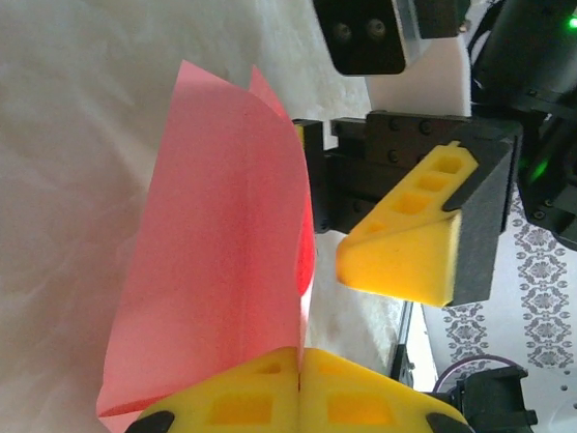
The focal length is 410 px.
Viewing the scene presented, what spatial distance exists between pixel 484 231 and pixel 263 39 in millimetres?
219

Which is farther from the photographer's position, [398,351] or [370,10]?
[398,351]

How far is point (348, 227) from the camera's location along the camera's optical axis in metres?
0.226

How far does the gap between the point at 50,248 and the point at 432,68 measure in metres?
0.162

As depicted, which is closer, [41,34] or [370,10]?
[41,34]

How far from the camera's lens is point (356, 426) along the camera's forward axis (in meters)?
0.060

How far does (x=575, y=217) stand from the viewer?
21.4cm

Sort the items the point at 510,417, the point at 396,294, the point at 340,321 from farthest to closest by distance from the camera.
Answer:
1. the point at 510,417
2. the point at 340,321
3. the point at 396,294

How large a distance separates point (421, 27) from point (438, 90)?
0.097 feet

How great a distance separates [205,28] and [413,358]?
0.563 metres

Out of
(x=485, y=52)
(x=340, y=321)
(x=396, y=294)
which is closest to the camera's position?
(x=396, y=294)

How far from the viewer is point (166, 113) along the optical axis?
0.611 ft

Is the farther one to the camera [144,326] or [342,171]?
[342,171]

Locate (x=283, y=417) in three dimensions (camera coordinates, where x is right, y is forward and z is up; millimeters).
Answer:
(-1, 63, -31)

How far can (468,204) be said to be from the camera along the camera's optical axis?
124 mm

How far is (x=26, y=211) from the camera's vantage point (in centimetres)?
12.3

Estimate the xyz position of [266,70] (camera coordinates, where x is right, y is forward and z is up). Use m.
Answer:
(-0.015, 0.289, 0.103)

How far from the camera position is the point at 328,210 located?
0.754 ft

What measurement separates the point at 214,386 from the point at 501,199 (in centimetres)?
11.6

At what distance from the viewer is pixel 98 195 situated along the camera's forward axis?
5.81 inches

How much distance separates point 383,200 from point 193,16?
0.153 metres

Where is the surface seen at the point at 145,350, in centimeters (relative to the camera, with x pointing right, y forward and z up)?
(-5.1, 14.5, -4.8)

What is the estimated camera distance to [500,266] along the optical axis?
0.675 metres
